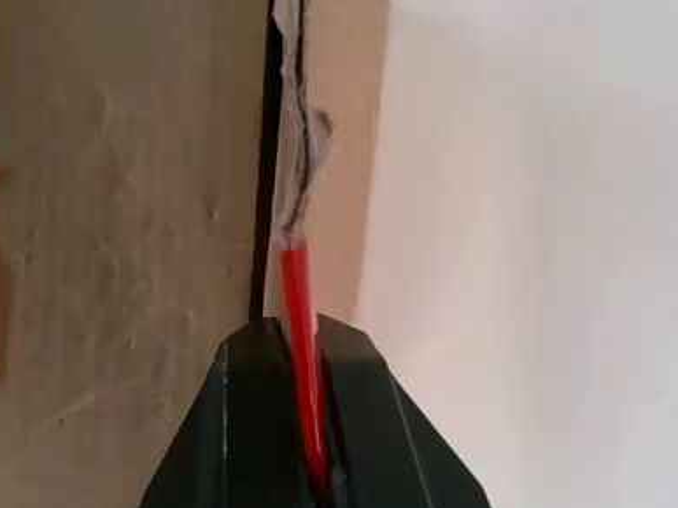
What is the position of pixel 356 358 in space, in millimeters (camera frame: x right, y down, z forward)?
(2, 12, 81)

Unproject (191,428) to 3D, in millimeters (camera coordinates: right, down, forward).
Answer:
(-15, 18, 67)

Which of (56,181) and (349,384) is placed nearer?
(349,384)

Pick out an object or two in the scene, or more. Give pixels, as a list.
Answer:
- red tape strip (300, 307)

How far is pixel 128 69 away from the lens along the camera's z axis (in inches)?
3.99

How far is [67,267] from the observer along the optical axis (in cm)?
10.7

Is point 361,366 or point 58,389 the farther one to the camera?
point 58,389

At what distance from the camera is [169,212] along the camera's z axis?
0.102m

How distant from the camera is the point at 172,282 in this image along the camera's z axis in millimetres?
103

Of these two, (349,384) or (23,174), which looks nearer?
(349,384)

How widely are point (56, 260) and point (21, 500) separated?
0.044 meters

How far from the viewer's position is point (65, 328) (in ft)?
0.353

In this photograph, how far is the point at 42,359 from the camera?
4.29 inches

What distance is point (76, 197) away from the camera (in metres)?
0.106

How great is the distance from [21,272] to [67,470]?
0.113 ft

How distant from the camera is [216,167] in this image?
0.101 meters

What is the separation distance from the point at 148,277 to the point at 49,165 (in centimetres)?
2.5
